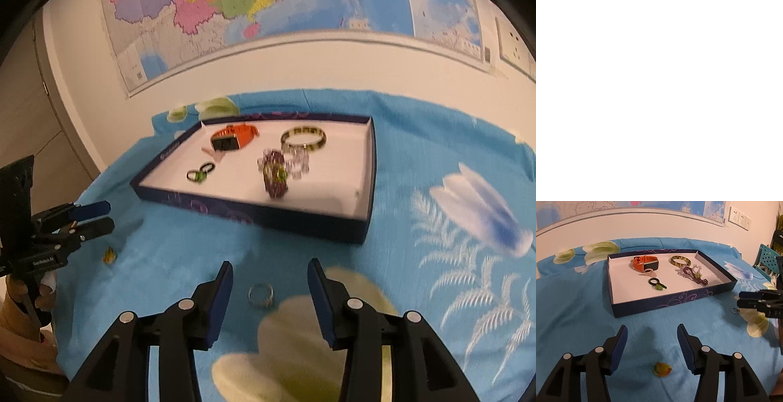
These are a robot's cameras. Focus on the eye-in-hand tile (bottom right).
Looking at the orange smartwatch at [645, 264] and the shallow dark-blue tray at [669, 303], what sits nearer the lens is the shallow dark-blue tray.
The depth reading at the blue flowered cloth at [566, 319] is 14.8 centimetres.
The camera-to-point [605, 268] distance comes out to 26.0 centimetres.
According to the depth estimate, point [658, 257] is 32.1 centimetres from the camera.
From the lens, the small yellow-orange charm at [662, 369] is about 12.1 centimetres away.
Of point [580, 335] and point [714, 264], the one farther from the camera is point [714, 264].
